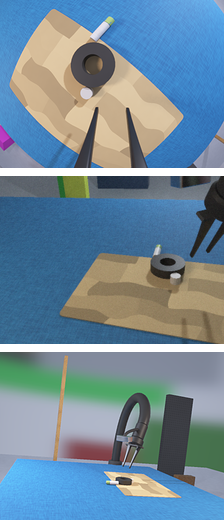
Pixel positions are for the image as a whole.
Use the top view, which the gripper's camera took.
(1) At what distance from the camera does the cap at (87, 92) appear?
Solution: 15.9 cm
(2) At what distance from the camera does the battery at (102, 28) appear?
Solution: 15.0 cm
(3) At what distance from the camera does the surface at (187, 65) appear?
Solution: 17.2 cm
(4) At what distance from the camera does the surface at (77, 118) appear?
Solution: 18.0 cm
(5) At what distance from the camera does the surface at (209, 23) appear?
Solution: 15.8 cm
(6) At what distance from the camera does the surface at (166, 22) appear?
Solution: 16.2 cm
